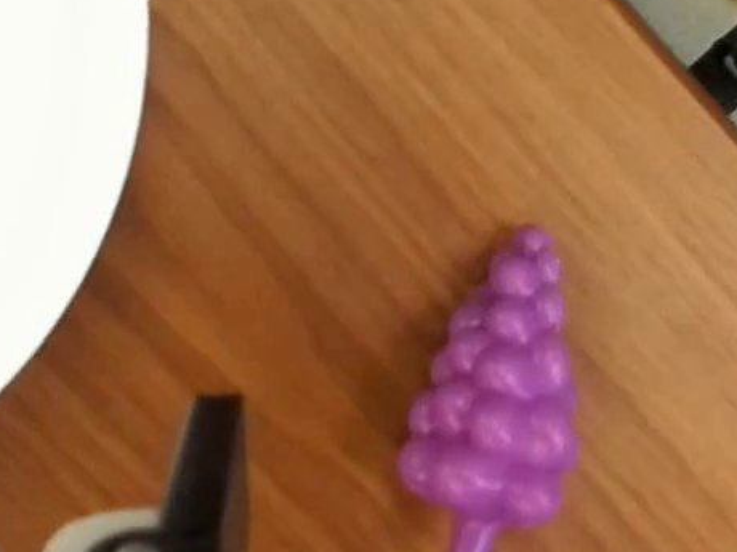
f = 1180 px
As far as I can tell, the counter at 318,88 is thirty centimetres from the camera.
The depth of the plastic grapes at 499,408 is twenty-eight centimetres.
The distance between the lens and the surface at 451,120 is thirty centimetres.
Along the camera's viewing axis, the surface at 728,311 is thirty-one centimetres out.
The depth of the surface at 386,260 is thirty centimetres.
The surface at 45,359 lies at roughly thirty centimetres from the camera.
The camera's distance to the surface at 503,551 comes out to thirty-one centimetres.
